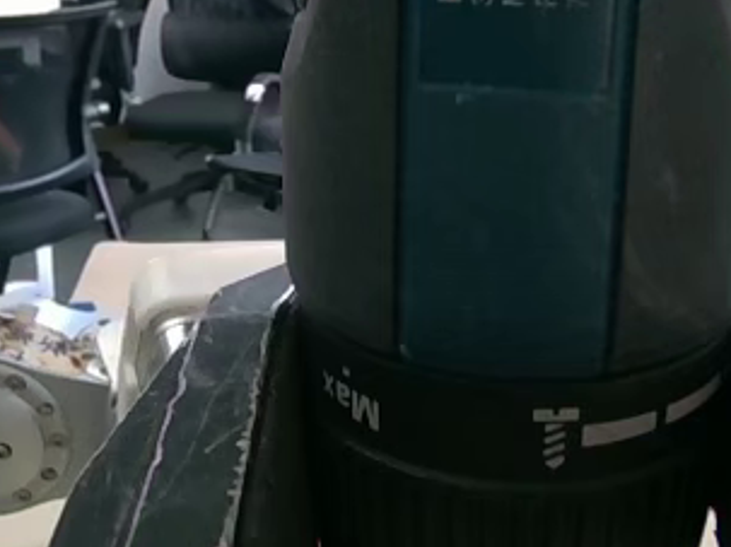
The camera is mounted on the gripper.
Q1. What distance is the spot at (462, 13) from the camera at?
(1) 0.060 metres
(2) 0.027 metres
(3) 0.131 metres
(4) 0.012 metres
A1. (1) 0.060 metres

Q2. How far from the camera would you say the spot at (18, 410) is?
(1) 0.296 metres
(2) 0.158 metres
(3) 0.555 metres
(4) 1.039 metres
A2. (1) 0.296 metres

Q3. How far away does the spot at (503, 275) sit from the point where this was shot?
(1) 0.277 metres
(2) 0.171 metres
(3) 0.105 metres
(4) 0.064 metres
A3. (4) 0.064 metres

